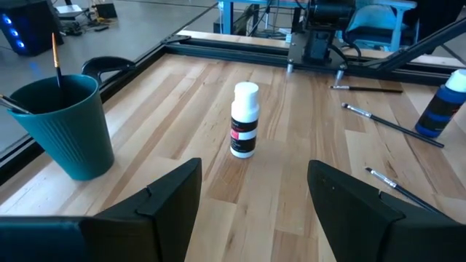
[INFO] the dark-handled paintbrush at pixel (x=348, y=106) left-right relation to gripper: Right.
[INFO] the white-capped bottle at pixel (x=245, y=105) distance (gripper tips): 17 centimetres.
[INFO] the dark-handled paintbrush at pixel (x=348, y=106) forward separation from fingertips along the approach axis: 31 centimetres.
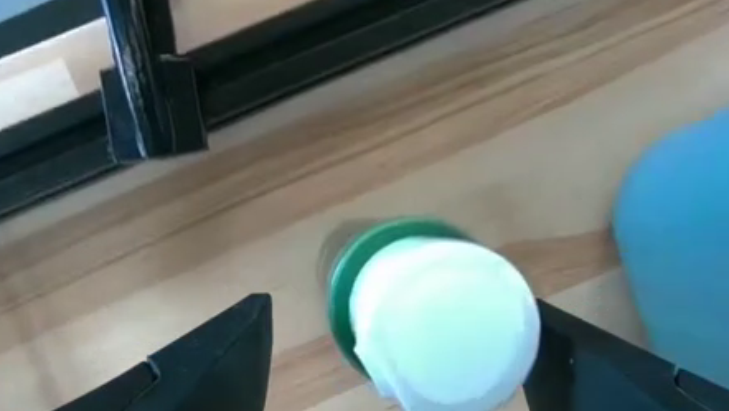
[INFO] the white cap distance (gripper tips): 4 centimetres.
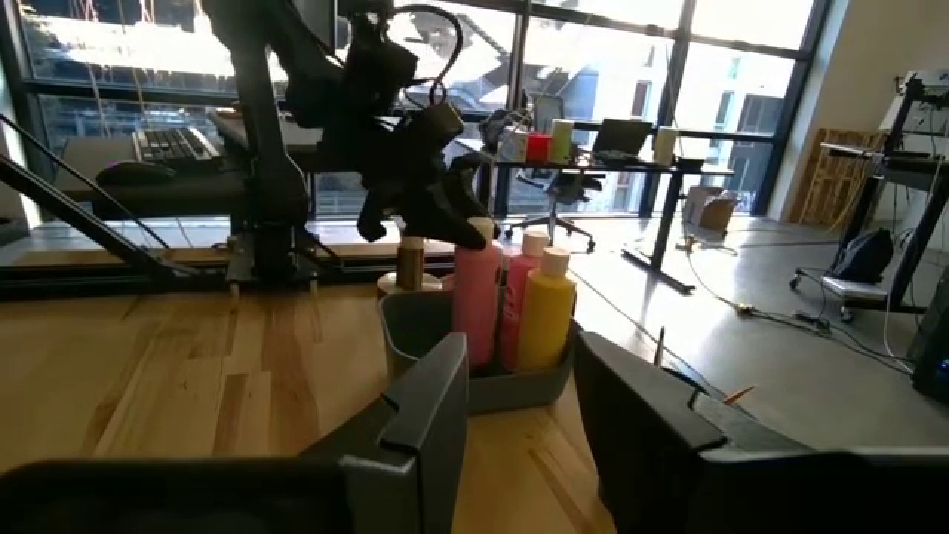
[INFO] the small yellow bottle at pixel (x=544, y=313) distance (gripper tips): 37 centimetres.
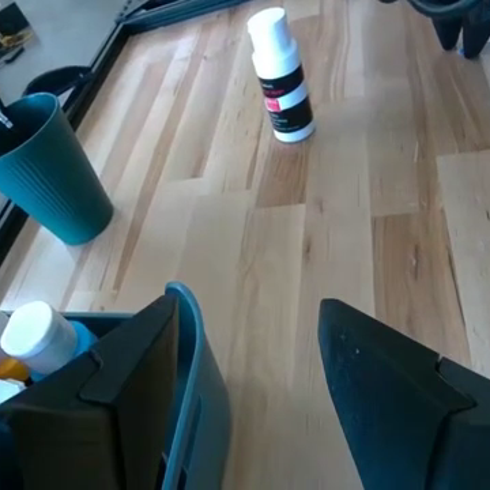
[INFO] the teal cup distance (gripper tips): 25 centimetres.
